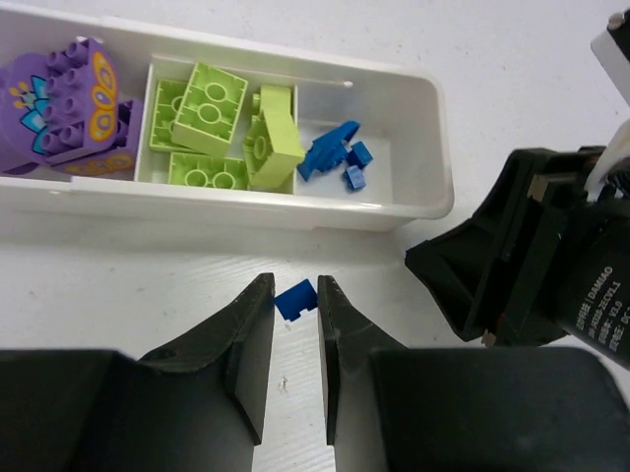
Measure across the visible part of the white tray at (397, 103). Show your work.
True span ≈ 10.5 cm
Edge pixels: (218, 223), (231, 38)
Span in the image = √((231 − 218)² + (223 − 38)²) = 185 px
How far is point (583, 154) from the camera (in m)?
0.16
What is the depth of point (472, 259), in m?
0.21
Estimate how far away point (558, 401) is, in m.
0.03
